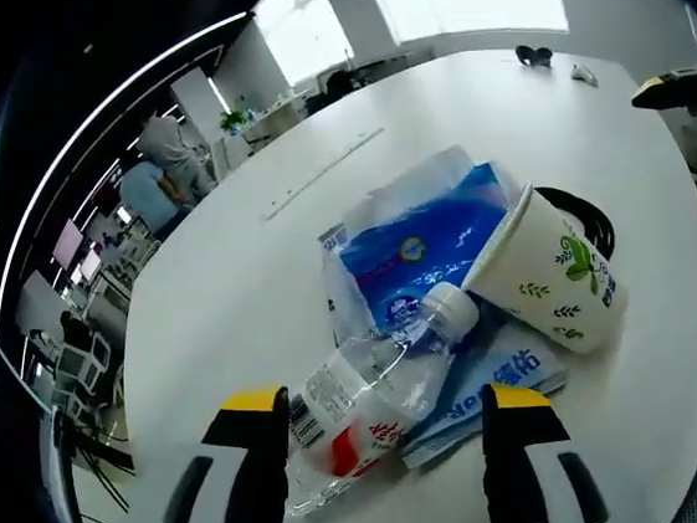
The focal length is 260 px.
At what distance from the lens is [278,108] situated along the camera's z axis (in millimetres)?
2858

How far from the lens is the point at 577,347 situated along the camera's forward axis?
0.090 meters

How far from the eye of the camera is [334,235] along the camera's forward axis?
0.253 m

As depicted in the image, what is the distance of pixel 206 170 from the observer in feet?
7.488

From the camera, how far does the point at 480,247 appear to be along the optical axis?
0.162 metres

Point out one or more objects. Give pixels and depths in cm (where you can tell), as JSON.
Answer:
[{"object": "black cable coil", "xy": [590, 215]}, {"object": "blue packet", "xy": [432, 239], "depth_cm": 17.8}, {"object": "bottle", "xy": [370, 400], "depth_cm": 10.4}, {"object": "paper cup", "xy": [548, 267], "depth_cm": 8.7}]

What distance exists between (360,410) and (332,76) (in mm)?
2707

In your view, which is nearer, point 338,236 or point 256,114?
point 338,236

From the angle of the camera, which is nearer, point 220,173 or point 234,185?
point 234,185

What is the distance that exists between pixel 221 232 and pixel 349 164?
28.4 centimetres

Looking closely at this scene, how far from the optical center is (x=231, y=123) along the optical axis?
2.845 metres

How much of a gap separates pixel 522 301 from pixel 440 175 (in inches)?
4.51

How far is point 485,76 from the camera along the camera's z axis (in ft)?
1.881

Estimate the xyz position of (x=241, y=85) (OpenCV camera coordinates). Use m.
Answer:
(-2.401, -3.786, 4.386)

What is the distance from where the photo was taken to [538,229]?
0.302 ft

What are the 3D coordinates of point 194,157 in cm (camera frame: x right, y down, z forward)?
(-144.8, -97.2, 199.8)

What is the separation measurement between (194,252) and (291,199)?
265mm

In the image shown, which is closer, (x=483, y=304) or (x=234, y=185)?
(x=483, y=304)
